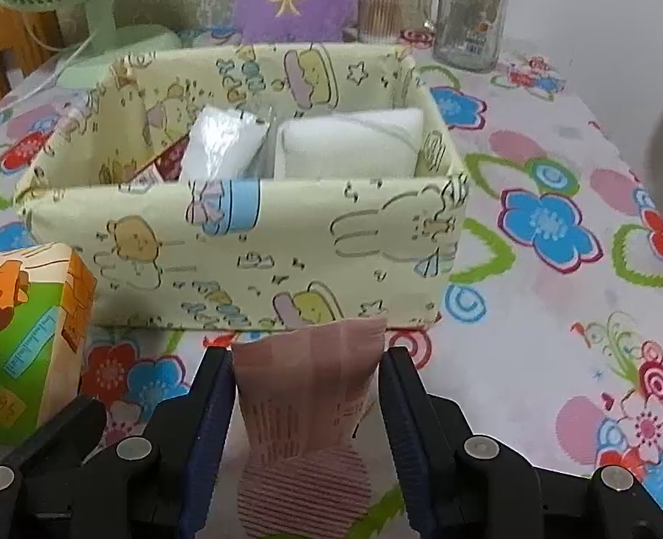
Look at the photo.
what is distance of the spot at [112, 19] to the camera
I need it in metres.
0.458 metres.
depth check: the spot at [299, 362] vs the spot at [483, 196], which is farther
The spot at [483, 196].
does the spot at [589, 502] sit closer to the lens than the spot at [575, 158] does
Yes.
camera to the spot at [7, 470] distance pls
I need it in metres.
0.064 metres.
From the spot at [522, 158], how far is the spot at [575, 158] in metres?
0.060 metres.
In this picture, how far from the camera is the spot at [522, 158] in metres?
0.357 metres.
